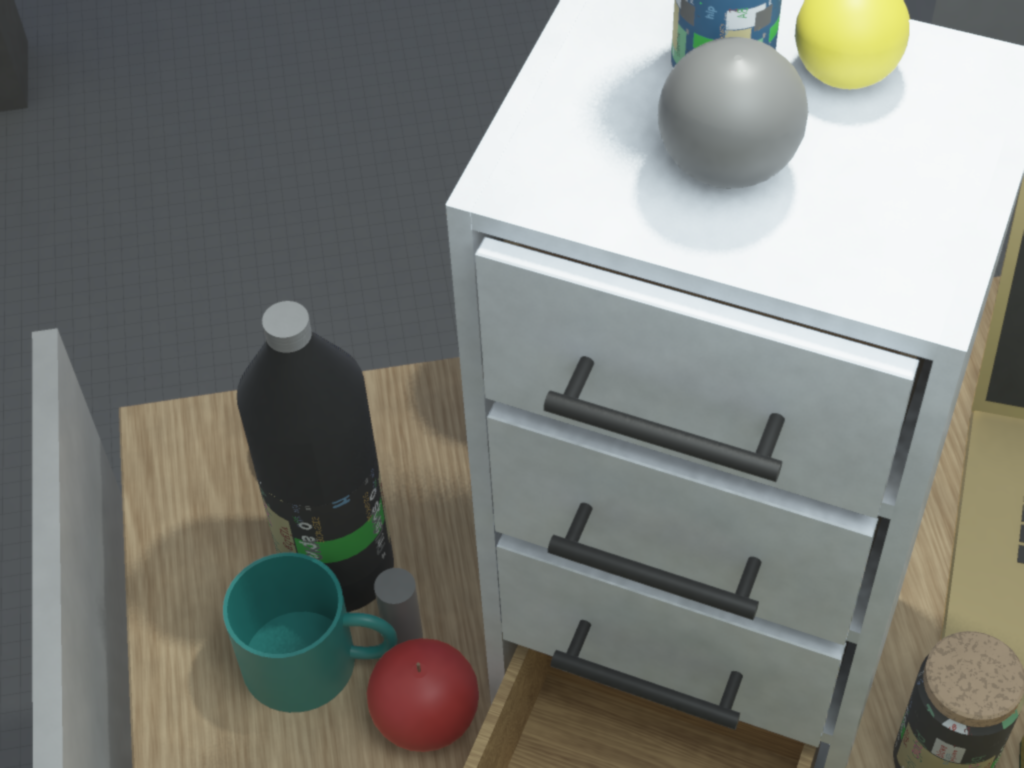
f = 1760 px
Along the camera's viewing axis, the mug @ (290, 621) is 1.35 m out.
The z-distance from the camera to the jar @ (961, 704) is 1.15 m.
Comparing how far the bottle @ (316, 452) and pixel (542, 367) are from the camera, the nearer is pixel (542, 367).
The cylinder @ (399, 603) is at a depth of 1.27 m.
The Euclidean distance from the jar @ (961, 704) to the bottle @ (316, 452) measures 0.46 m.
